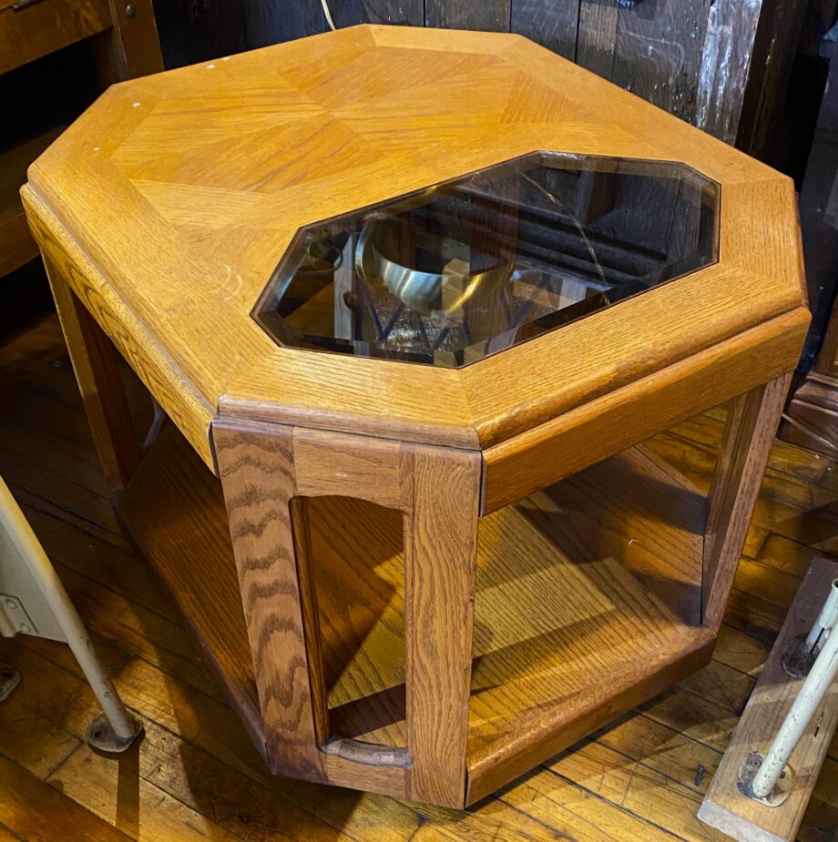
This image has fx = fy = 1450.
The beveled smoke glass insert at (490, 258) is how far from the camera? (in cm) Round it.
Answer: 124 centimetres
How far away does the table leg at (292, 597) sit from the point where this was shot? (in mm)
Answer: 1140 millimetres
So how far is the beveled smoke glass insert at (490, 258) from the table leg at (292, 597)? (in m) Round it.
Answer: 0.34 metres
